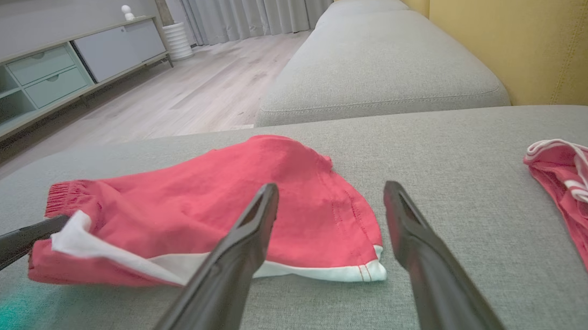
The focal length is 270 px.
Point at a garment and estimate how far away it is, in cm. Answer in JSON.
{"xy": [153, 218], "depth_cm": 20.0}
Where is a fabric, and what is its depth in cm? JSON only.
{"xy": [375, 65], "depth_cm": 61.6}
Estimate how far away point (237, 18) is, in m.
3.359
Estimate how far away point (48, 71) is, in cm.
160.9
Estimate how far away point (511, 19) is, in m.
0.547
